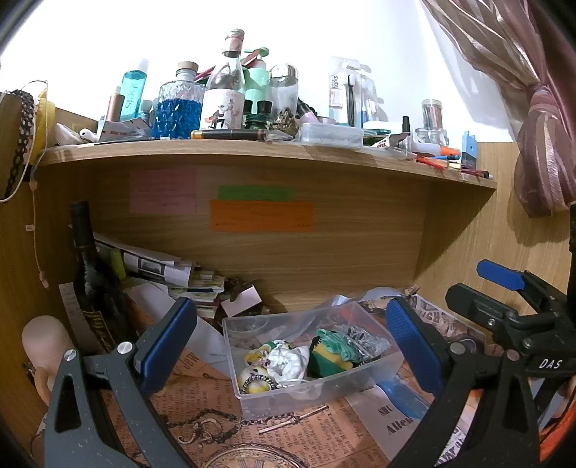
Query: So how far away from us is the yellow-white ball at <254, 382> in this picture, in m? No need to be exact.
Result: 0.26 m
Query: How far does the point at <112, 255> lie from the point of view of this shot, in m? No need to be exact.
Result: 0.26 m
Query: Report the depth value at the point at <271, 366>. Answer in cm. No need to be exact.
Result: 28 cm
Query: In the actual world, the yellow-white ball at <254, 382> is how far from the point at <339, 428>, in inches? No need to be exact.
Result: 5 in
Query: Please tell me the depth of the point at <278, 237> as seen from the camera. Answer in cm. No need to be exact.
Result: 47 cm
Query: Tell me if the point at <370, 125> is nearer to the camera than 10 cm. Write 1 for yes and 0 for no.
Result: 0
